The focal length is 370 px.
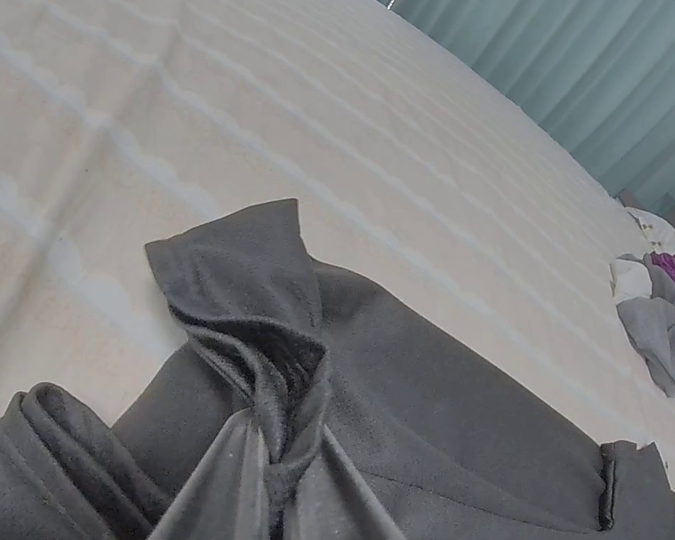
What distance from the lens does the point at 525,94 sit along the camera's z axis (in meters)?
1.346

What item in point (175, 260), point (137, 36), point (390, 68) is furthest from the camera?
point (390, 68)

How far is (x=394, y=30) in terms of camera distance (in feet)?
2.659

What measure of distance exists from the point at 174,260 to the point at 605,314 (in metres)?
0.528

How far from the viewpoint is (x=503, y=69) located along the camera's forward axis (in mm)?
1312

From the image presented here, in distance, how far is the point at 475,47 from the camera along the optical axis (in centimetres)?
129.1

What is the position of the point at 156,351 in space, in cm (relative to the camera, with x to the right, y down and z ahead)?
(-7.2, 3.4, 13.6)

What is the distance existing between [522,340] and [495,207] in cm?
18.2

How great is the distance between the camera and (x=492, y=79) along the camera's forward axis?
1.349m

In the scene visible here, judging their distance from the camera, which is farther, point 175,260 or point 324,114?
point 324,114

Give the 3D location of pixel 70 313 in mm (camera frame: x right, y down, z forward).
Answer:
(-104, 20, 122)

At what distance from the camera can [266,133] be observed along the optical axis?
0.849 ft

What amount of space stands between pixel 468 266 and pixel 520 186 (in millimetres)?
305

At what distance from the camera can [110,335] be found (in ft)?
0.419

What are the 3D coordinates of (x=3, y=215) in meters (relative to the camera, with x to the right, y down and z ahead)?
(-0.145, -0.021, 0.119)

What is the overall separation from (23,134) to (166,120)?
0.295 ft

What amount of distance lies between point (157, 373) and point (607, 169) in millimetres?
1884

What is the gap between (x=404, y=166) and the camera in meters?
0.347

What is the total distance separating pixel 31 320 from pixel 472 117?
0.704 meters

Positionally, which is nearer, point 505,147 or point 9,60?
point 9,60

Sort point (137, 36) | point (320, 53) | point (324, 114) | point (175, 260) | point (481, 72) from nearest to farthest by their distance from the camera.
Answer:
point (175, 260), point (137, 36), point (324, 114), point (320, 53), point (481, 72)

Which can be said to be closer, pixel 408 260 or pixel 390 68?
pixel 408 260

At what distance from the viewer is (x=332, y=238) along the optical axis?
9.17 inches
